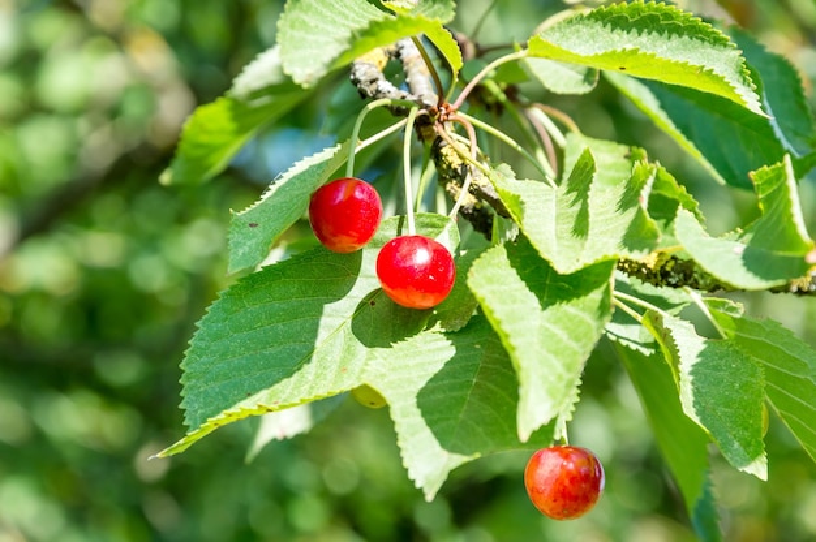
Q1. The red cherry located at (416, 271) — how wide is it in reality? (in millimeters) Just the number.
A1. 19

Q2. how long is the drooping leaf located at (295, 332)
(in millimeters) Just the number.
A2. 90

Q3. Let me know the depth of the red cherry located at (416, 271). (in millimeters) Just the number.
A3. 323

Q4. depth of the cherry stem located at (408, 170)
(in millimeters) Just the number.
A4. 348

